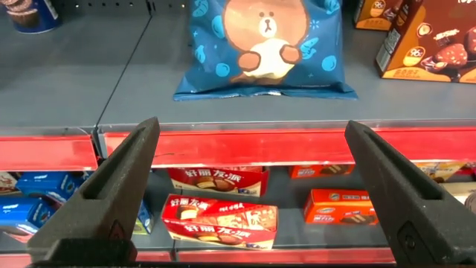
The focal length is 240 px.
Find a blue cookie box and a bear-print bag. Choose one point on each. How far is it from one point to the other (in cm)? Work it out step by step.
Blue cookie box: at (27, 212), depth ≈ 45.7 cm
Bear-print bag: at (268, 41), depth ≈ 21.7 cm
Offset in the image plane ≈ 48.8 cm
Depth offset = 45.7 − 21.7 = 24.0 cm
Total distance = √(offset in the image plane² + depth offset²) = √(48.8² + 24.0²) = 54.4 cm
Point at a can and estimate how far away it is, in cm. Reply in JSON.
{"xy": [33, 16], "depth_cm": 35.8}
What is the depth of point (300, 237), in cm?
54.7
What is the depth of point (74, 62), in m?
0.320
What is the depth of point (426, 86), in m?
0.277
